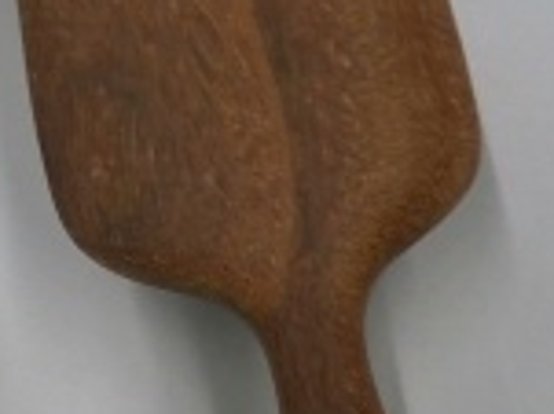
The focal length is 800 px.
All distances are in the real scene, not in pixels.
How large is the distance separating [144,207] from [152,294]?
3.8 centimetres

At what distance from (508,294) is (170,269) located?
0.07 meters

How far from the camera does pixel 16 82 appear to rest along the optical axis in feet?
0.62

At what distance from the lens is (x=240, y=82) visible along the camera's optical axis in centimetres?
14.1

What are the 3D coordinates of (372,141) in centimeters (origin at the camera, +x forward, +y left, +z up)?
(14.1, -1.7, 1.2)

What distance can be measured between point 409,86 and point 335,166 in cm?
2.1

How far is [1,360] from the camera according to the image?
0.16 meters

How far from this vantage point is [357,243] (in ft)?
0.45

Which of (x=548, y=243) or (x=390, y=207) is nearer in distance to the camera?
(x=390, y=207)

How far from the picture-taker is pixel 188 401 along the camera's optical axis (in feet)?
0.53

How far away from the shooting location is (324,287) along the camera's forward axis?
0.13 metres

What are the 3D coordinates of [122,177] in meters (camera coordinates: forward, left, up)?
(0.138, 0.026, 0.005)

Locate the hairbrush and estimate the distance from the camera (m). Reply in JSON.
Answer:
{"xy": [254, 71], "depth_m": 0.141}

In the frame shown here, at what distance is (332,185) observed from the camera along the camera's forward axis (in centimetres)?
13.9

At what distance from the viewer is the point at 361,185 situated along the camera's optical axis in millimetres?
139

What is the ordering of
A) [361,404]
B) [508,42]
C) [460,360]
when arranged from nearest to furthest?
[361,404] < [460,360] < [508,42]

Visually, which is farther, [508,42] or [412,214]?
[508,42]
